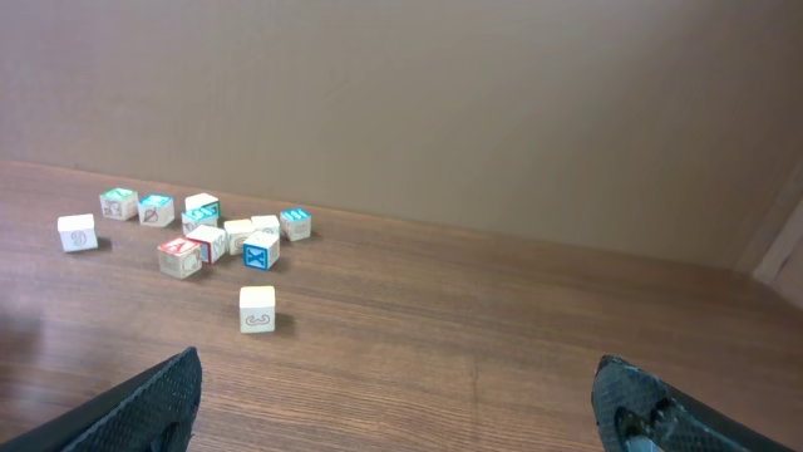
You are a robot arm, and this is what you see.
Is the tree cube located at (180,251) left of the claw? Answer yes or no.
Yes
To line the gripper up with the baseball cube located at (207,236) along the image's horizontal axis, should it move left or right?
Left
Advancing 17 cm: do the gripper fingertips stop short of the baseball cube located at (207,236)? Answer yes or no.
Yes
Does pushing the gripper 13 cm ahead make its fingertips undershoot the tree cube located at (180,251)? Answer yes or no.
Yes
